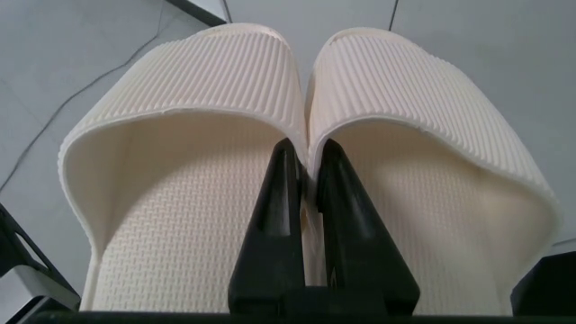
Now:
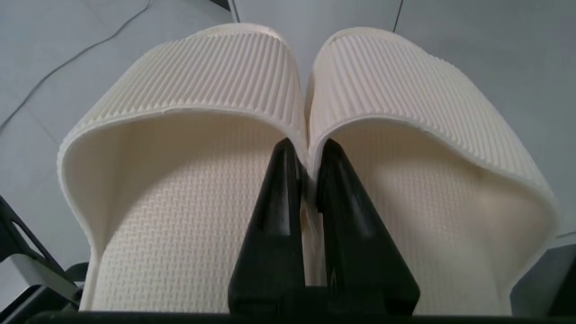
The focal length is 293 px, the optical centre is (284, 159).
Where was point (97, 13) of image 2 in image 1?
[111, 43]
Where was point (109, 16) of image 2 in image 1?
[122, 45]
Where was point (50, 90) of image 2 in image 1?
[70, 116]
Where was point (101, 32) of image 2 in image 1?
[115, 61]
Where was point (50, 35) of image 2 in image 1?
[68, 64]
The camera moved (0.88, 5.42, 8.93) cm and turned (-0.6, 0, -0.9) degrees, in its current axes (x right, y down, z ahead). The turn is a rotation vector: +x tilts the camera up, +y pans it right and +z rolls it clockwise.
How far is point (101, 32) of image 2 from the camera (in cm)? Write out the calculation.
In image 1: (115, 61)
Lens distortion: small
Without the rotation = (115, 61) rotated by (0.6, 0, 0.9) degrees = (116, 55)
Shift in y = 55 - 32 = 23 px
Pixels from centre = 55 - 159 = -104 px
Depth = (focal length * move down - pixels from centre * move ahead) / shift = (293 * 5.42 - (-104) * 8.93) / 23 = (1588.06 - (-928.72)) / 23 = 2516.78 / 23 = 109.4 cm
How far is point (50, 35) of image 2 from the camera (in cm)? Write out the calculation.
In image 1: (68, 64)
Lens distortion: small
Without the rotation = (68, 64) rotated by (0.6, 0, 0.9) degrees = (69, 57)
Shift in y = 57 - 35 = 22 px
Pixels from centre = 57 - 159 = -102 px
Depth = (focal length * move down - pixels from centre * move ahead) / shift = (293 * 5.42 - (-102) * 8.93) / 22 = (1588.06 - (-910.86)) / 22 = 2498.92 / 22 = 113.6 cm
